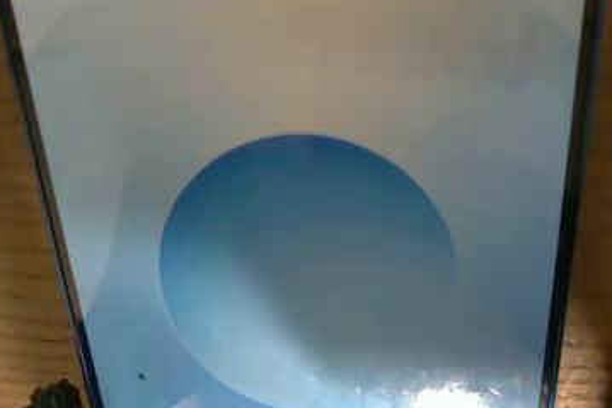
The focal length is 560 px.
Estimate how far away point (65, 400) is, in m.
0.10
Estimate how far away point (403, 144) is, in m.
0.07
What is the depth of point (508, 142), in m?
0.07
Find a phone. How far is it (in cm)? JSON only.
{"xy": [304, 91], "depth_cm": 7.1}
